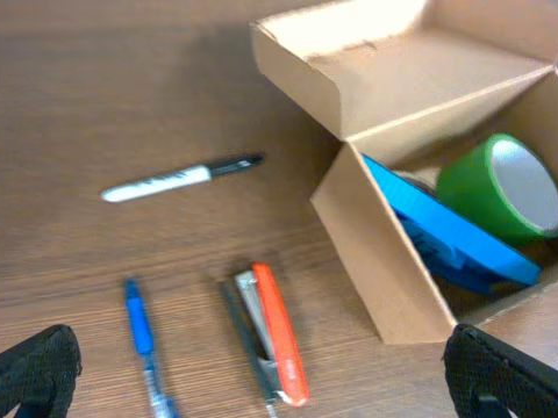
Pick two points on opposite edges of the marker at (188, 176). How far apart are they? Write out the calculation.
Physical span ≈ 13.9 cm
Endpoints: (103, 197), (263, 158)
Span in the image = √((263 - 103)² + (197 - 158)²) = 165 px
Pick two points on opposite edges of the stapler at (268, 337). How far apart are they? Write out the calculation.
Physical span ≈ 3.8 cm
Endpoints: (244, 347), (291, 329)
Span in the image = √((291 - 244)² + (347 - 329)²) = 50 px
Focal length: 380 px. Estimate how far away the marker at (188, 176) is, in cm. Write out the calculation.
Distance = focal length × physical span / span in the image = 380 × 13.9 / 165 = 32.0 cm
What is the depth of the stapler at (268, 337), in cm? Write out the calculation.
Distance = focal length × physical span / span in the image = 380 × 3.8 / 50 = 28.9 cm
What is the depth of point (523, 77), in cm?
28.1
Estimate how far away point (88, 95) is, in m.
0.350
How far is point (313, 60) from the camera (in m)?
0.336
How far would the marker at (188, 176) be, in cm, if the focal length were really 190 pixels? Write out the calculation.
Distance = focal length × physical span / span in the image = 190 × 13.9 / 165 = 16.0 cm
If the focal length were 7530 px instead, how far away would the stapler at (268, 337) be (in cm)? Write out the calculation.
Distance = focal length × physical span / span in the image = 7530 × 3.8 / 50 = 572.3 cm
